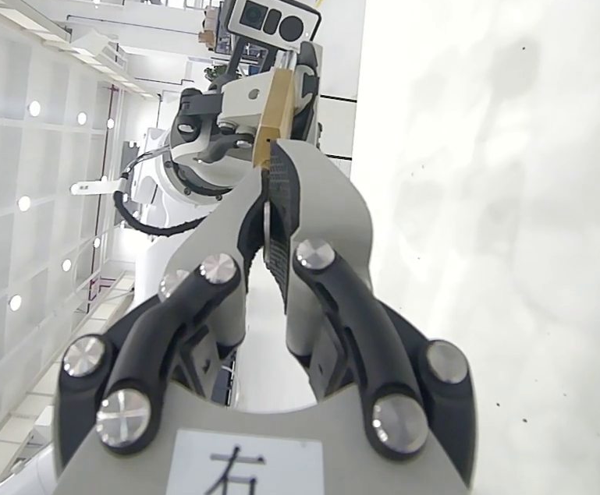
Q: Looking at this photo, what's the depth of the key located at column 264, row 221? Tell me briefly.
A: Close to 11.7 cm.
Q: does the camera sit more than 4 cm from the spot at column 225, row 429
Reply YES or NO.
A: YES
Q: what is distance between the spot at column 534, row 296 and the key located at column 264, row 221
Tell me briefly.
A: Estimated: 23.7 cm.
Q: Range to the spot at column 19, row 344? Tell me briefly.
A: 492.2 cm.
Q: Am I right that the spot at column 349, row 64 is closer to the camera than the spot at column 204, row 411, or not? Reply YES or NO.
A: NO
